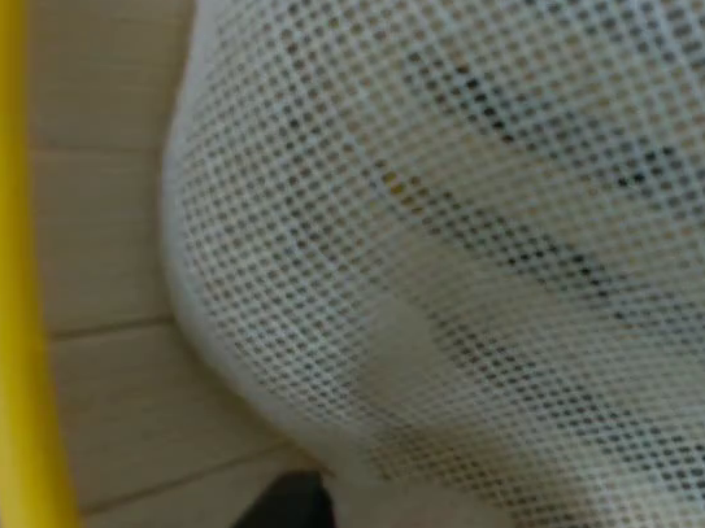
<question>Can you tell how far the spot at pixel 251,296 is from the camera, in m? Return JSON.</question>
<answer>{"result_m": 0.129}</answer>
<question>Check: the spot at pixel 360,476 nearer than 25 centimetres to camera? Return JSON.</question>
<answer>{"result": true}</answer>
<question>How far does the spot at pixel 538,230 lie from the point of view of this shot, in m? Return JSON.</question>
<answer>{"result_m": 0.121}</answer>
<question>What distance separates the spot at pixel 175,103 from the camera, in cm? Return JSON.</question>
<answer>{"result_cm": 13.1}</answer>
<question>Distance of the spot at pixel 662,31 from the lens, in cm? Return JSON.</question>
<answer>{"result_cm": 11.1}</answer>
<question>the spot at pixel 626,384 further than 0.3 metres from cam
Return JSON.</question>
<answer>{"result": false}</answer>
